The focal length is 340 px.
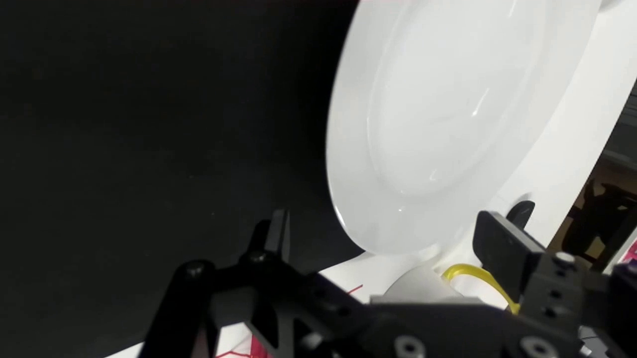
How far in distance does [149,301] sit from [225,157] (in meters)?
0.082

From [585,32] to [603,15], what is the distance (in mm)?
80

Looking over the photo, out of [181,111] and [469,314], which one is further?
[181,111]

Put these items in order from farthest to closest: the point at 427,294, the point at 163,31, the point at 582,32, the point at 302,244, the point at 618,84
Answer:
1. the point at 618,84
2. the point at 427,294
3. the point at 582,32
4. the point at 302,244
5. the point at 163,31

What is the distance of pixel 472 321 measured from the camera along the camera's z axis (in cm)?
8.2

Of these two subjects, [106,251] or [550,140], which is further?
[550,140]

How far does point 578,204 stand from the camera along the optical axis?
2423mm

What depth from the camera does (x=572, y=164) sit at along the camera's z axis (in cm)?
45.5

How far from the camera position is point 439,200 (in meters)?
0.262

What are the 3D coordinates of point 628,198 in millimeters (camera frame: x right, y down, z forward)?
(2002, 125, 2169)

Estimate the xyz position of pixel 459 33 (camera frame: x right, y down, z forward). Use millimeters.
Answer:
(83, -82, 194)

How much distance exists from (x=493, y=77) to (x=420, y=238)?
4.86 inches

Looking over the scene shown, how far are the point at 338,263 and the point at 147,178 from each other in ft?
0.491

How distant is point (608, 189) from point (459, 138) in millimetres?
2791

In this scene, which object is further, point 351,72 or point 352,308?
point 351,72

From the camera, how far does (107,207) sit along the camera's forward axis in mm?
135

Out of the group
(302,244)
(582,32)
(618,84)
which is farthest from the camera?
(618,84)

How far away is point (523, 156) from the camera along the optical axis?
0.291 meters

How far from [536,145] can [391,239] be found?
0.776ft

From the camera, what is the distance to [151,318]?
0.173m

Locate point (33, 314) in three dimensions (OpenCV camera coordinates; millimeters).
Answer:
(-114, 56, 139)

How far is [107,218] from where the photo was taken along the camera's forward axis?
137 millimetres

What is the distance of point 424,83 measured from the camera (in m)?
0.197
